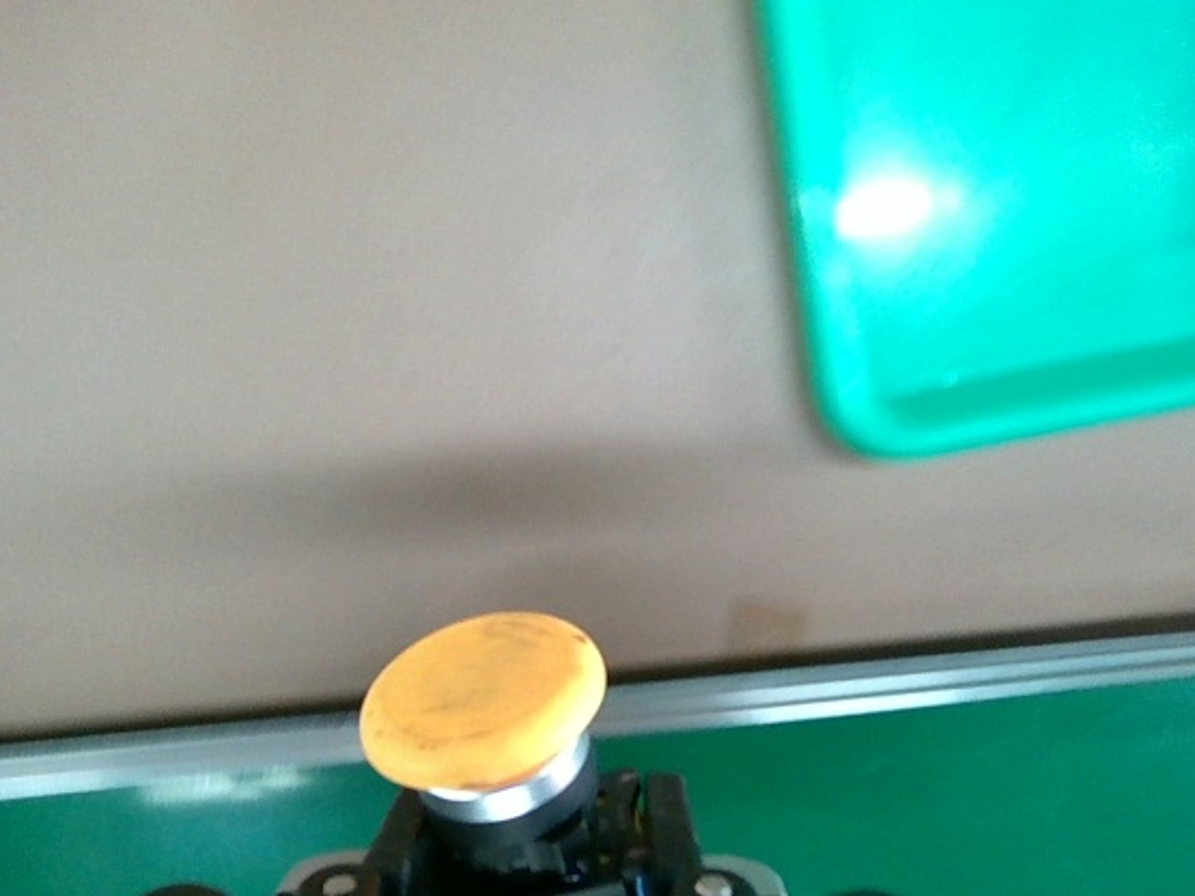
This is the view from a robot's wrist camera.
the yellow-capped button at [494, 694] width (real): 0.04 metres
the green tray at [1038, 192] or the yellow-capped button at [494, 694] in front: the yellow-capped button
